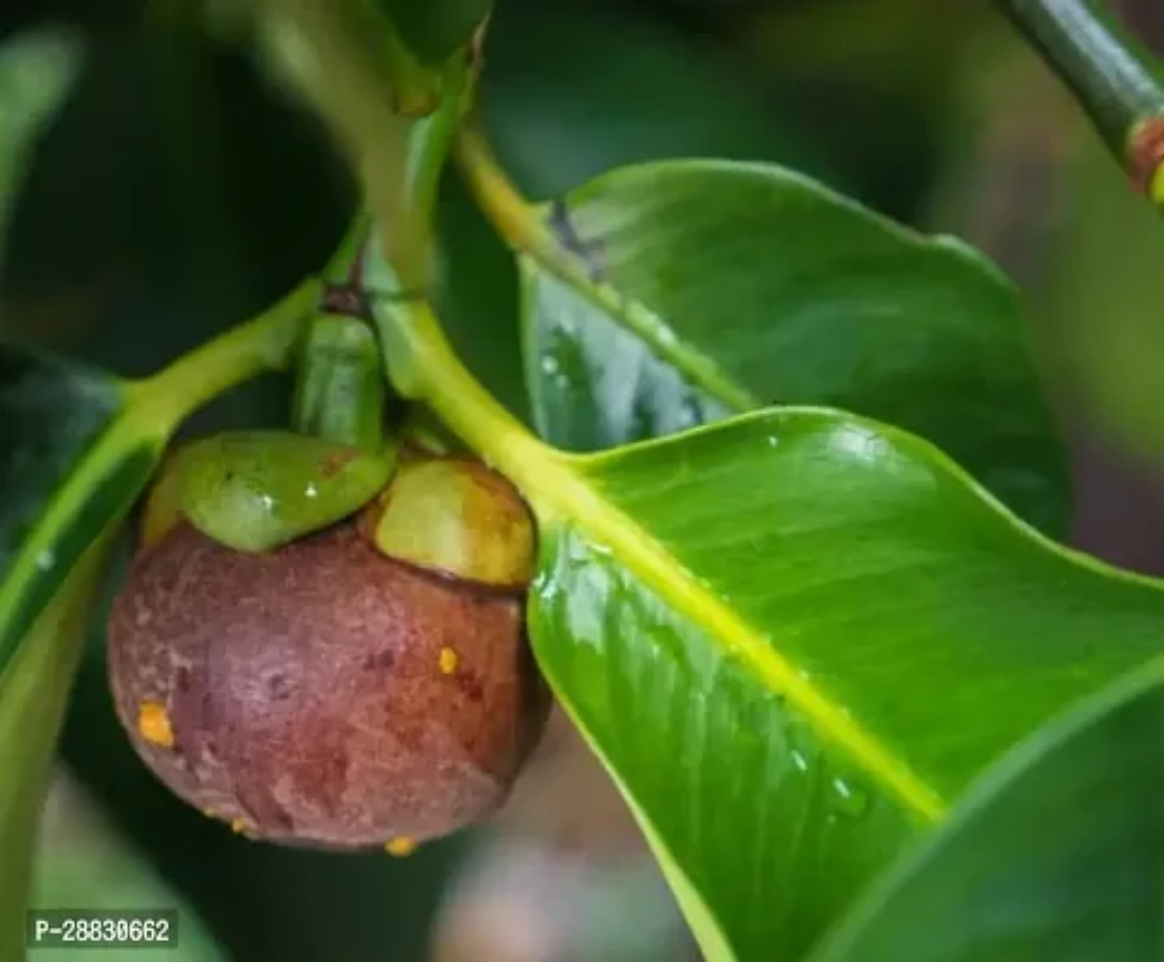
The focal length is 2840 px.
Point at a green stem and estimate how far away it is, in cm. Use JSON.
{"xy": [224, 361], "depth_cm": 36.3}
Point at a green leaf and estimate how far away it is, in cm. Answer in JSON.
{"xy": [775, 321], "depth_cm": 37.3}
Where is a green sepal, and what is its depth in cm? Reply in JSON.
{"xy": [275, 487], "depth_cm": 34.6}
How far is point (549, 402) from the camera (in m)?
0.376
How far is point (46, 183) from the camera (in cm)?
43.8
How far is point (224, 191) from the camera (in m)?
0.451
